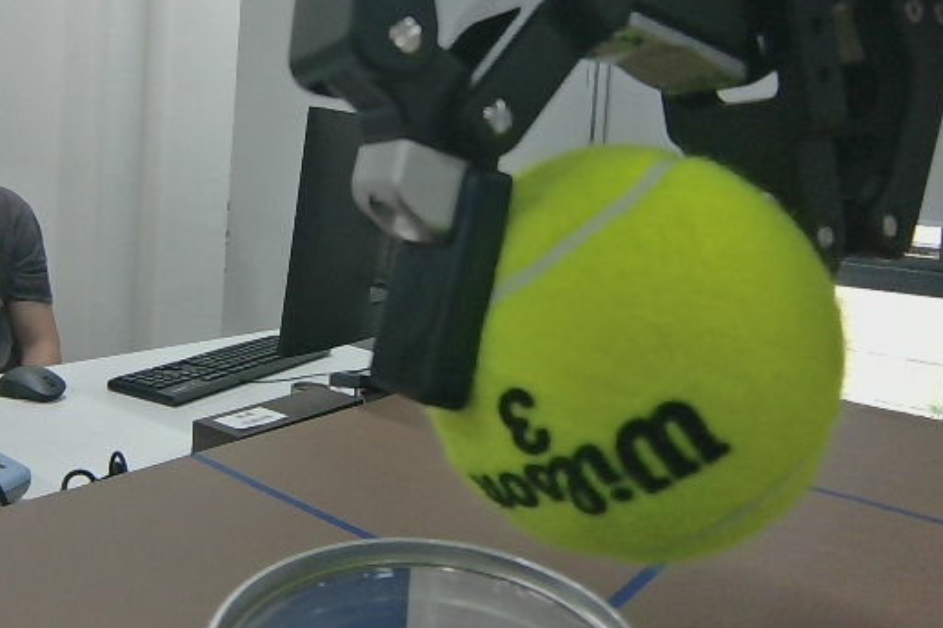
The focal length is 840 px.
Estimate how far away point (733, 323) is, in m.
0.126
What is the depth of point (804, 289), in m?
0.131
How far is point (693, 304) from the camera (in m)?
0.126
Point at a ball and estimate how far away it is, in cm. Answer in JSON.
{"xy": [647, 418], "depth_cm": 12.7}
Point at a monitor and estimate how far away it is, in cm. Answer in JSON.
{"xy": [340, 255], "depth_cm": 112.9}
